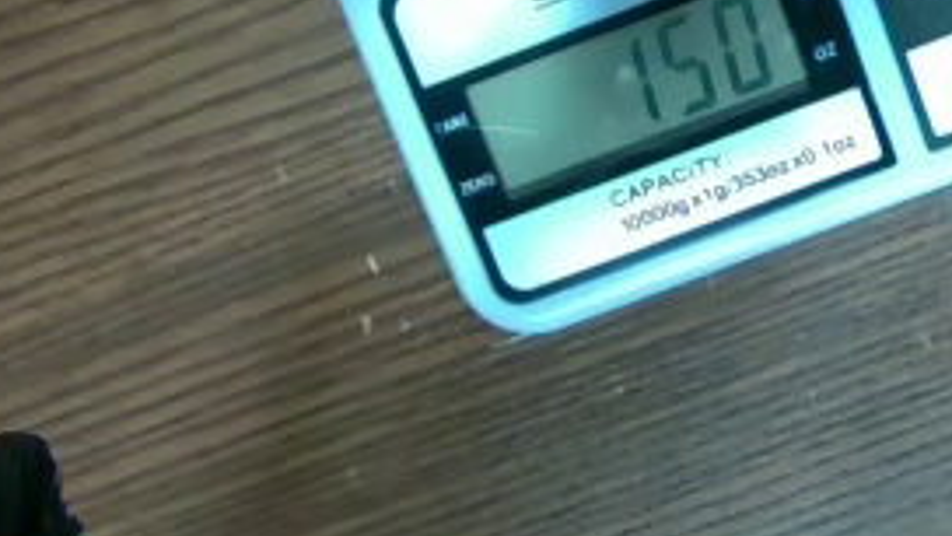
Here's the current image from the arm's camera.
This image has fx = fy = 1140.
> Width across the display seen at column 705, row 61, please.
about 1.8 cm
